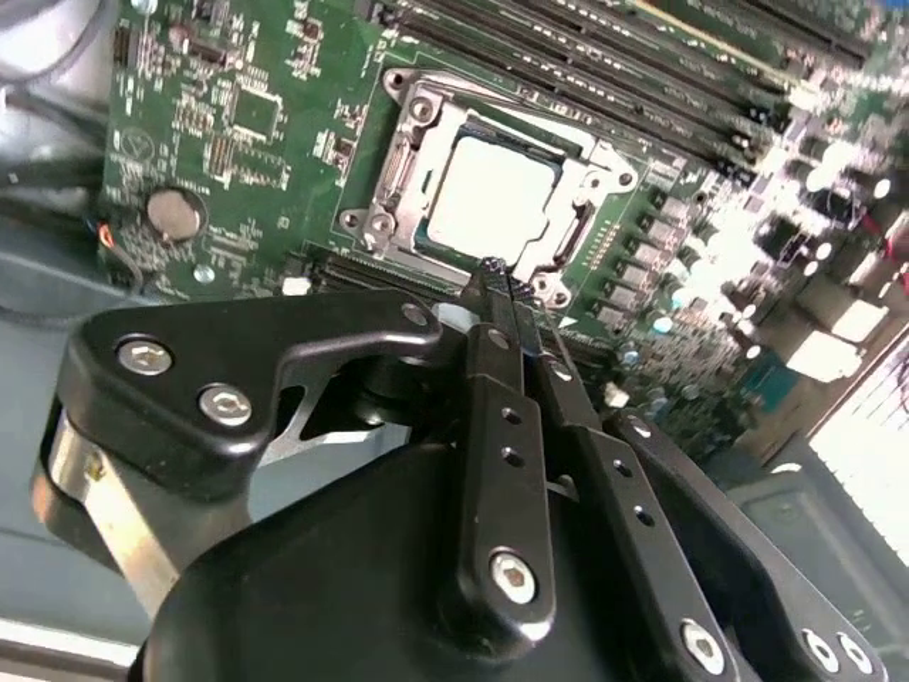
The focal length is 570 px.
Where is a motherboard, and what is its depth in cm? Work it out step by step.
Position in the image: (671, 164)
Edges: (111, 228), (892, 228)
Size in the image = 892 - 111 = 781 px
Physical size ≈ 30.2 cm
Depth = focal length · physical size / size in the image = 570 · 30.2 / 781 = 22.0 cm
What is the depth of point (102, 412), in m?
0.07
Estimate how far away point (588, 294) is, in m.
0.24
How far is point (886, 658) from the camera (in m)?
0.17
